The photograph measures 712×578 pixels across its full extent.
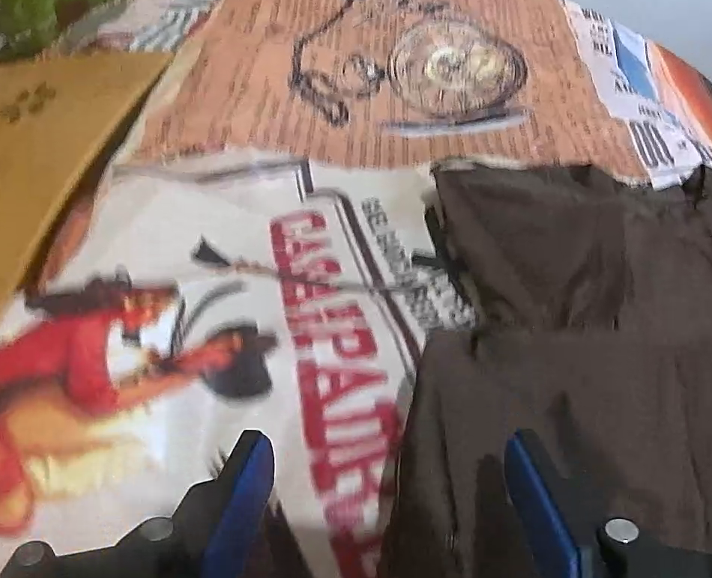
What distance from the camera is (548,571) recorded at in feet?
0.23

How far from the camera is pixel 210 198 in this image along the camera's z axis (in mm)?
305

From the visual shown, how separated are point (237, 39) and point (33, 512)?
43.7cm

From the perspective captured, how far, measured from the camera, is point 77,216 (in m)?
0.36

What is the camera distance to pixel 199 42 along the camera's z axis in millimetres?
426

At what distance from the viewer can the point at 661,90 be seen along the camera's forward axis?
43.4 cm

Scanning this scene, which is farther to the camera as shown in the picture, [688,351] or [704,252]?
[704,252]

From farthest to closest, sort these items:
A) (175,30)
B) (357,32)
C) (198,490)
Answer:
(175,30)
(357,32)
(198,490)

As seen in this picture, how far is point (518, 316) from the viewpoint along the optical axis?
7.94 inches

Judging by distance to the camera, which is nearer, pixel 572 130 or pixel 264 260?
pixel 264 260

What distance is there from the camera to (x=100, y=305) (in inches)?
8.43

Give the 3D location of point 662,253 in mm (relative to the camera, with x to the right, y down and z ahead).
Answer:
(182, -25, 232)

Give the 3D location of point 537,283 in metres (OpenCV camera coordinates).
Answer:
(0.090, -0.004, 0.217)

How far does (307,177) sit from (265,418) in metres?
0.21

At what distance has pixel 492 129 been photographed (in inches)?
14.17

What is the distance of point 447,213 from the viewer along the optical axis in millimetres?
265

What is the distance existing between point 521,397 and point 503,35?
16.28 inches

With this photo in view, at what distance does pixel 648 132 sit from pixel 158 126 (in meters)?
0.42

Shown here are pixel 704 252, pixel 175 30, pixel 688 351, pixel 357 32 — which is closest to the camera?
pixel 688 351

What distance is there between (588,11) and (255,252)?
0.54 meters

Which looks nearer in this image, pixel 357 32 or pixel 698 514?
pixel 698 514

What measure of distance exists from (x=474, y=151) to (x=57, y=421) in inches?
12.66

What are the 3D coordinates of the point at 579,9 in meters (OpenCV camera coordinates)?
(0.286, -0.381, 0.480)
